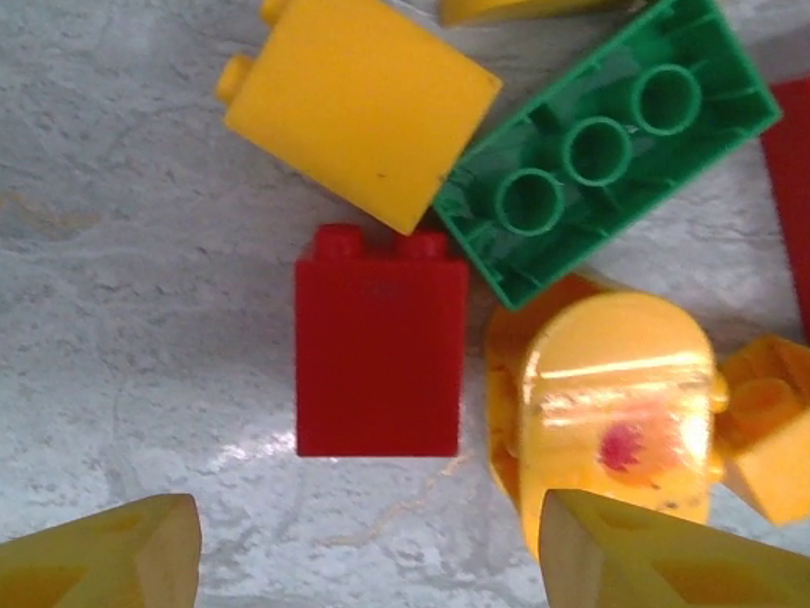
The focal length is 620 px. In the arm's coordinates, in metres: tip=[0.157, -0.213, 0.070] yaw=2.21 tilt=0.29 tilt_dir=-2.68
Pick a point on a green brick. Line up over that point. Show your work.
Green brick: at (666, 97)
Going straight down, the gripper lands at: (359, 451)
Error right in the image ~ 0.062 m
Error up in the image ~ 0.068 m
Image right, in the arm's axes = (cos(yaw), sin(yaw)) = (cos(2.21), sin(2.21)) = (-0.597, 0.803)
Image up, in the arm's axes = (-sin(yaw), cos(yaw)) = (-0.803, -0.597)
Move = error right * image right + error up * image up = 0.062 * (-0.597, 0.803) + 0.068 * (-0.803, -0.597) = (-0.092, 0.009) m
Goal = tip + move = (0.157, -0.213) + (-0.092, 0.009) = (0.065, -0.204) m
Length of the move = sqrt((-0.092)**2 + 0.009**2) = 0.092 m
Lined up to begin with (within 0.02 m)? 0.092 >= 0.02, so no
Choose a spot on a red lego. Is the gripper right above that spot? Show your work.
Red lego: at (379, 314)
Going straight down, the gripper lands at: (359, 451)
Error right in the image ~ 0.003 m
Error up in the image ~ 0.028 m
Image right, in the arm's axes = (cos(yaw), sin(yaw)) = (cos(2.21), sin(2.21)) = (-0.597, 0.803)
Image up, in the arm's axes = (-sin(yaw), cos(yaw)) = (-0.803, -0.597)
Move = error right * image right + error up * image up = 0.003 * (-0.597, 0.803) + 0.028 * (-0.803, -0.597) = (-0.024, -0.014) m
Goal = tip + move = (0.157, -0.213) + (-0.024, -0.014) = (0.133, -0.227) m
Length of the move = sqrt((-0.024)**2 + (-0.014)**2) = 0.028 m
Lined up (within 0.02 m)? 0.028 >= 0.02, so no
